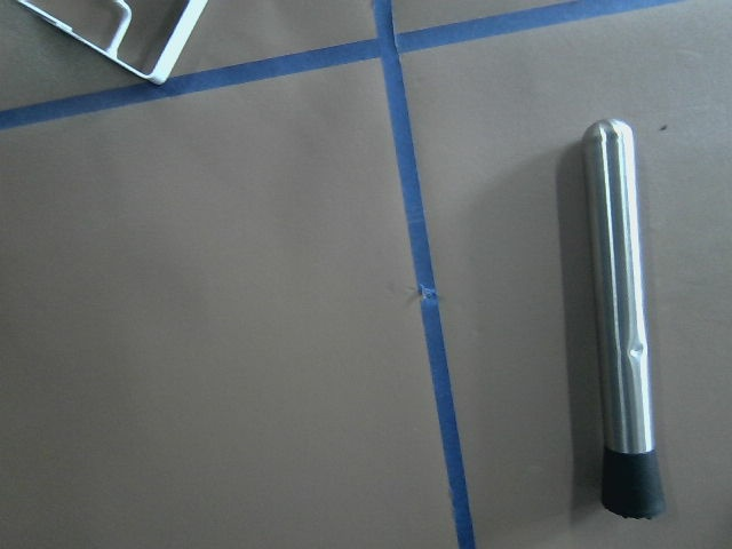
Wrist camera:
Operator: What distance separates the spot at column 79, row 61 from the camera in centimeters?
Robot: About 28.3 centimeters.
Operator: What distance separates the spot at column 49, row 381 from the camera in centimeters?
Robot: About 30.5 centimeters.
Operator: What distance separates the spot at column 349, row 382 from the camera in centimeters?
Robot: About 30.1 centimeters.
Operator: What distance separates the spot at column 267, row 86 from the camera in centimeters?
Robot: About 28.3 centimeters.
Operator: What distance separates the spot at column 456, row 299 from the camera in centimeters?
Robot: About 29.4 centimeters.
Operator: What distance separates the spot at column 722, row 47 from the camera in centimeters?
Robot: About 27.4 centimeters.
